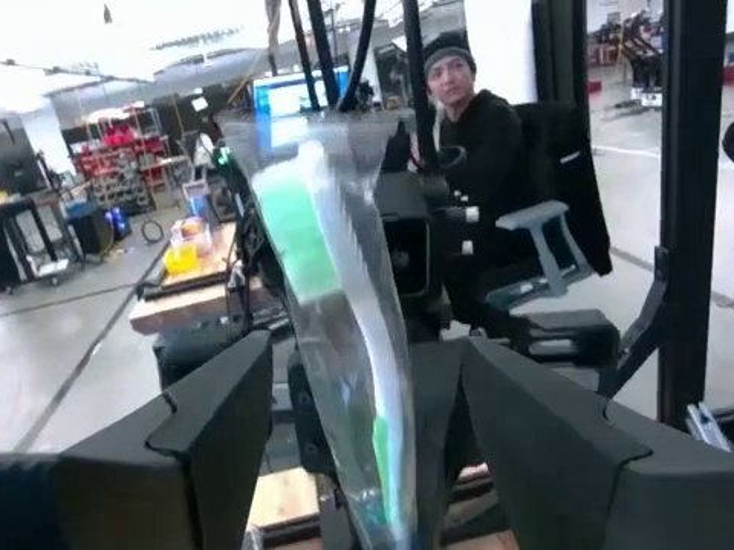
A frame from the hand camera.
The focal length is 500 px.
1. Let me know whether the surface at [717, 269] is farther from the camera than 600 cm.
no
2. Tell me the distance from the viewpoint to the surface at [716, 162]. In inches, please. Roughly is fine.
about 19 in
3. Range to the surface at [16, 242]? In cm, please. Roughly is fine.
about 481 cm
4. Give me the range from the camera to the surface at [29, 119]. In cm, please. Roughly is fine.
about 482 cm
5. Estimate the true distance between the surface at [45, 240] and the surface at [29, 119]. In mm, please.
about 1257 mm
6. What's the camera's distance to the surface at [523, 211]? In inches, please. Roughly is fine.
about 76 in
